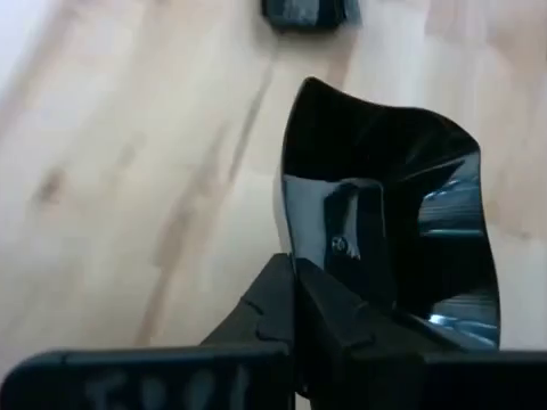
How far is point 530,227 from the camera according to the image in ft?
0.68

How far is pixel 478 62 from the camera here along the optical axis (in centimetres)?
24.8

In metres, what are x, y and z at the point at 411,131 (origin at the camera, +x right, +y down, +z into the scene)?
(0.051, -0.027, 0.137)

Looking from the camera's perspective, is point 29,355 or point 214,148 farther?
point 214,148

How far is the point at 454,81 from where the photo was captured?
0.24 metres

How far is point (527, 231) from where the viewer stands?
0.679 feet

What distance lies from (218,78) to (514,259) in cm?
19.2

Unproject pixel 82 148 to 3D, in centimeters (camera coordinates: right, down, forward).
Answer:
(-9.9, -2.9, 18.7)

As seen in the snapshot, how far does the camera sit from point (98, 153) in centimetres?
18.7

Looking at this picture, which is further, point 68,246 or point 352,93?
point 352,93

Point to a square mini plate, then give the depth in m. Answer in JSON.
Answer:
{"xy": [386, 216], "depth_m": 0.143}

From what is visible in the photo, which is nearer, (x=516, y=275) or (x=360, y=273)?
(x=360, y=273)

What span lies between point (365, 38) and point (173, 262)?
18.6cm

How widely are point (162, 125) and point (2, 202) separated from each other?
8.5 centimetres

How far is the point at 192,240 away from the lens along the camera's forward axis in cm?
17.8

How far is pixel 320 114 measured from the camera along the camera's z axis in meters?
0.13

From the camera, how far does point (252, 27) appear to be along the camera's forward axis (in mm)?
231

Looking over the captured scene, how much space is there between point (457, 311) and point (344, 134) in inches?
2.96
